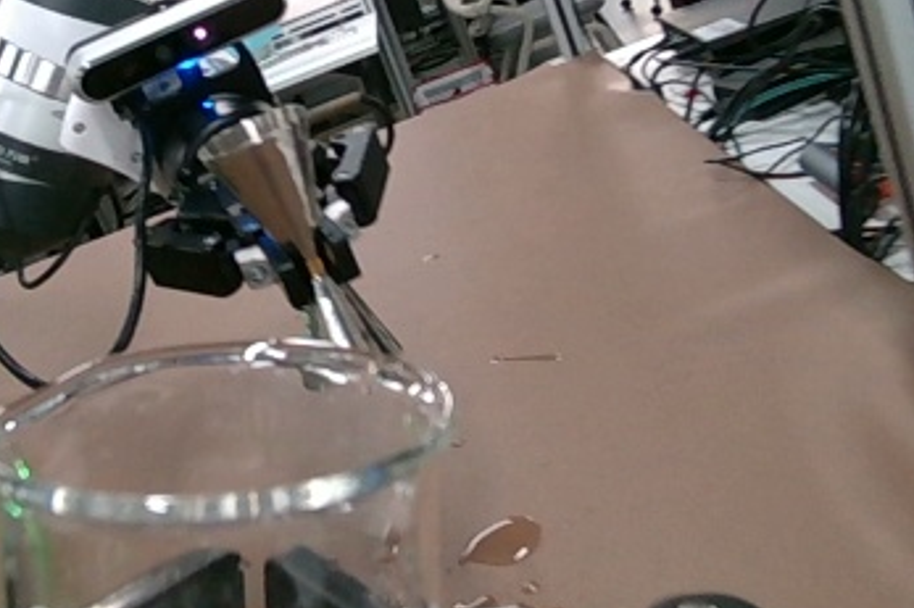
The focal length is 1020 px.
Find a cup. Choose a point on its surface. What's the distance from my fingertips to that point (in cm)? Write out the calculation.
Where the fingertips would meet: at (262, 548), depth ≈ 16.4 cm
Cup: at (214, 509), depth ≈ 10.3 cm
Ahead = object depth - fingertip depth = 10.3 - 16.4 = -6.1 cm
Right of the fingertips ≈ -0.1 cm
Down from the fingertips ≈ -2.6 cm
Total distance = sqrt(ahead^2 + right^2 + down^2) = sqrt((-6.1)^2 + (-0.1)^2 + (-2.6)^2) = 6.6 cm
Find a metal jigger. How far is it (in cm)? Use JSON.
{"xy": [262, 159], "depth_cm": 45.3}
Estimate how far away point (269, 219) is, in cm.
46.1
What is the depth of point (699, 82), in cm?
125.6
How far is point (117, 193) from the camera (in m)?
0.570
